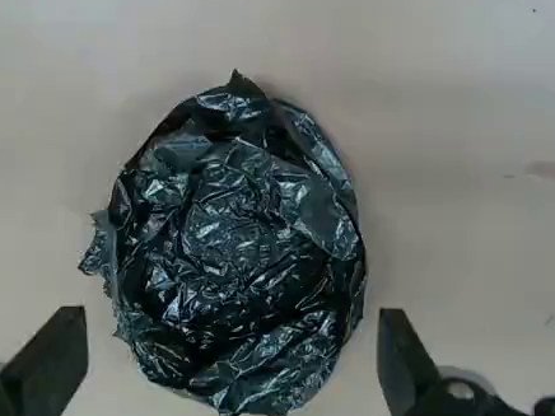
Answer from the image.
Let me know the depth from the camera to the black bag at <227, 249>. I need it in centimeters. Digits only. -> 60.4
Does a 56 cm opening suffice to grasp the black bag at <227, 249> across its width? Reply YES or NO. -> YES
